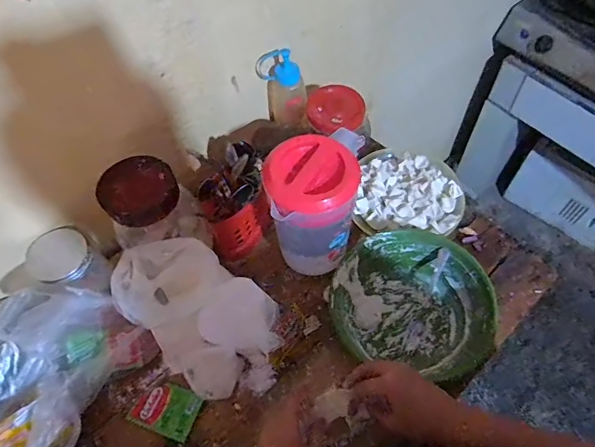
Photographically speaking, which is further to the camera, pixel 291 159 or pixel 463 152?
pixel 463 152

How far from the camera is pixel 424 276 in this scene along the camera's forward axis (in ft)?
2.30

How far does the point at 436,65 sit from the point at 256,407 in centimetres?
132.5

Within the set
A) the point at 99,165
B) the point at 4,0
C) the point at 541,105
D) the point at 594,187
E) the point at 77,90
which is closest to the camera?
the point at 4,0

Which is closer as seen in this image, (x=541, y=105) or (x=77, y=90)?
(x=77, y=90)

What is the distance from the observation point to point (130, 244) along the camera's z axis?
64.4 centimetres

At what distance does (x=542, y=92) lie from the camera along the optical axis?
4.101 feet

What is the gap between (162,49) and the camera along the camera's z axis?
0.62 meters

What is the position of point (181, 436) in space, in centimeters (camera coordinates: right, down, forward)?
(-16.4, 30.6, 60.6)

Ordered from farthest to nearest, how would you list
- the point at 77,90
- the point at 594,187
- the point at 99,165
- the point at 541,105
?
the point at 594,187 → the point at 541,105 → the point at 99,165 → the point at 77,90

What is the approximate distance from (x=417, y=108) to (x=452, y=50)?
24.8cm

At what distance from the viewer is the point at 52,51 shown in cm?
53.9

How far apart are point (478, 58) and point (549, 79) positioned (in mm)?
267

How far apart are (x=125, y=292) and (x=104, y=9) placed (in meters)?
0.35

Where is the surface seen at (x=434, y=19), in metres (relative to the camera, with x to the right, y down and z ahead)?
(0.461, -0.676, 1.389)

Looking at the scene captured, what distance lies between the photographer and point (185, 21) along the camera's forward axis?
2.007 feet

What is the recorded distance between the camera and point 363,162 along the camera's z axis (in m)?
0.80

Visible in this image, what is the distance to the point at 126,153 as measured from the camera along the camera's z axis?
0.68 metres

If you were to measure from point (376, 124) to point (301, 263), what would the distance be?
45.77 inches

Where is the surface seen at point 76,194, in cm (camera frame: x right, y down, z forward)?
(-33.7, -4.4, 67.8)

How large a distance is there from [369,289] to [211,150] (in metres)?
0.38

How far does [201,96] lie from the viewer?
723mm

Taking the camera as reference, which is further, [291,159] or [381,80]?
[381,80]
